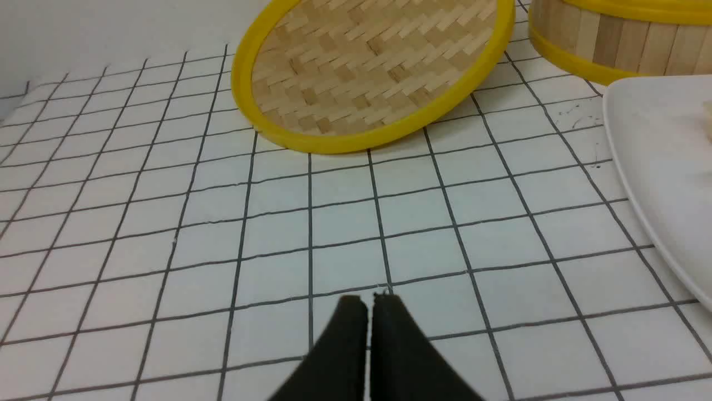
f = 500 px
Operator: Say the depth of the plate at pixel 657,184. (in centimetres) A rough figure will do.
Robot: Somewhere near 32 centimetres.
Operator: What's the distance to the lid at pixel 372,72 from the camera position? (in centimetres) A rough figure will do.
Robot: Looks like 43 centimetres.
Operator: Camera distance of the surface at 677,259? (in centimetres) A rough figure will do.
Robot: About 28 centimetres from the camera.
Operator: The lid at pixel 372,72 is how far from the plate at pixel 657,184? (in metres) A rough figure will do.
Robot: About 0.23 metres.
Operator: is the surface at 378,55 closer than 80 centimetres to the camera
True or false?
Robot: True
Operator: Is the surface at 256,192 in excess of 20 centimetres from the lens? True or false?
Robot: True
